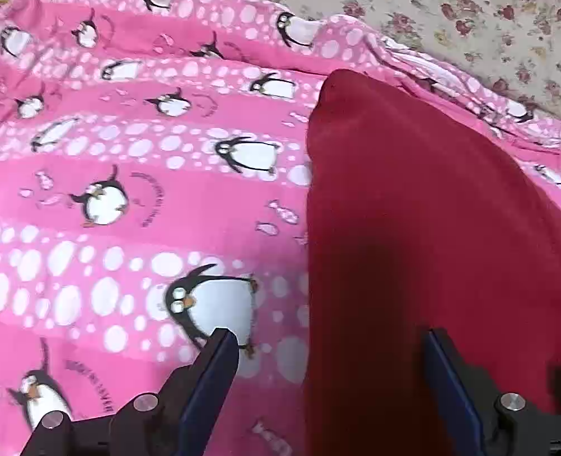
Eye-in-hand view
### Give a pixel on the pink penguin blanket, and its distance along the optical axis in centimetres. If it isn't there, say can't see it.
(79, 216), 20.7 cm

### Point to a dark red garment, then give the depth in centimetres. If it isn't there, say can't see it.
(420, 272), 13.2 cm

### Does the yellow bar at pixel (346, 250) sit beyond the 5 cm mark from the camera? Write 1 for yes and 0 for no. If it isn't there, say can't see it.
can't see it

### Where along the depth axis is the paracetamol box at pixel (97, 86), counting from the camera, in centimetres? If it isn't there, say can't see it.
can't see it

### When you look at this photo, can you tell me which of the two, point (112, 147) or point (316, 318), is positioned farther away from the camera that took it?
Point (112, 147) is the more distant one.

